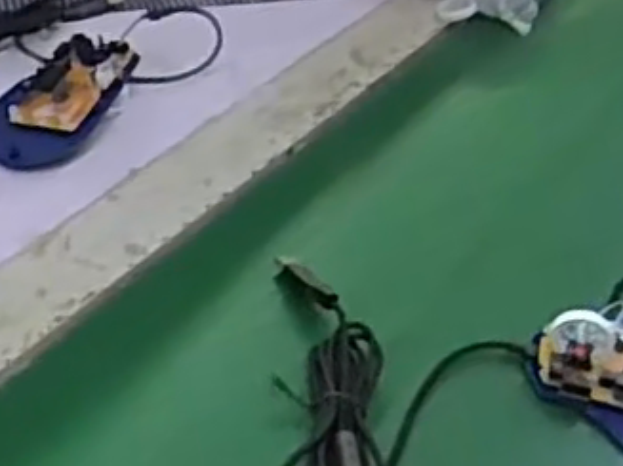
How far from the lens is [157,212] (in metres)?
0.62

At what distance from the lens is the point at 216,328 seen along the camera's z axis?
1.831 ft

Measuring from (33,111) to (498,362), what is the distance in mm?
287

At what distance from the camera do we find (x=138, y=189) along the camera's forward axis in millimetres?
639

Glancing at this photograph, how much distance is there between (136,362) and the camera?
1.737ft

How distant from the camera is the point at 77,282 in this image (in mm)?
567

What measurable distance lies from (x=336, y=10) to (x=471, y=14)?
0.10 metres

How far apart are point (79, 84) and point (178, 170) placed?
79 millimetres

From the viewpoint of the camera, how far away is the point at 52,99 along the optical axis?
0.65m

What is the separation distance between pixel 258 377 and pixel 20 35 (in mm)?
315

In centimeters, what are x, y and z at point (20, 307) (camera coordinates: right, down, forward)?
(-13.9, 3.6, 55.0)

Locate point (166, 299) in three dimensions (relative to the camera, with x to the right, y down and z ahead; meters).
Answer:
(-0.071, 0.032, 0.567)

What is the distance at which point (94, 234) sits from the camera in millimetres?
599

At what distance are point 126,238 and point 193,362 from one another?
95mm

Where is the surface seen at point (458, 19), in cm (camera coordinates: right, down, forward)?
(10.3, -15.1, 83.2)

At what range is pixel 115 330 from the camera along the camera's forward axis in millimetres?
545

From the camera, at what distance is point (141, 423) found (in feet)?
1.63
